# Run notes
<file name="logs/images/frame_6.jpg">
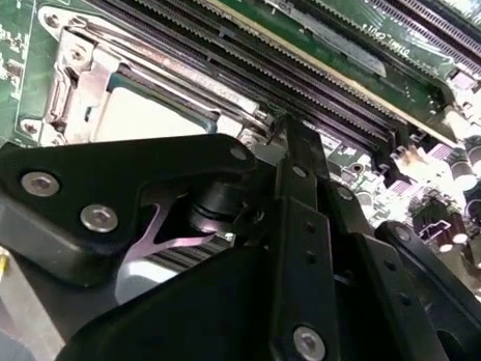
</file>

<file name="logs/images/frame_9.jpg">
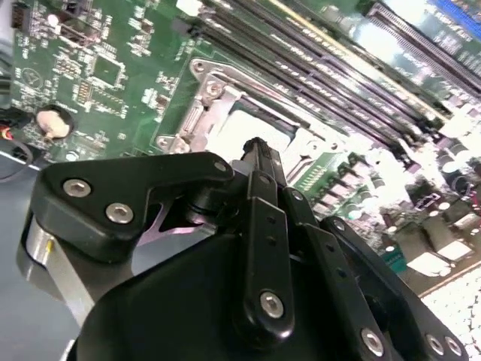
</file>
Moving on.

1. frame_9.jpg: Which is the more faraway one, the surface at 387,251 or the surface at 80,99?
The surface at 387,251.
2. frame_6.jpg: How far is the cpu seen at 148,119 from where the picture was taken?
0.159m.
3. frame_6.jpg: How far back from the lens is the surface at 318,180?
0.130m.
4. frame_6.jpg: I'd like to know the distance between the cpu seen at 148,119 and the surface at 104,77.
0.022m.
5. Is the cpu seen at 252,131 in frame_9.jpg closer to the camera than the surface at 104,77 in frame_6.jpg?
No.
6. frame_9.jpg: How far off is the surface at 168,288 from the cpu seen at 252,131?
0.127m.
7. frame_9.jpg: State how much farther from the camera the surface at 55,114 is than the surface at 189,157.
0.074m.
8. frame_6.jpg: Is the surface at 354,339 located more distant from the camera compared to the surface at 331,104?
No.
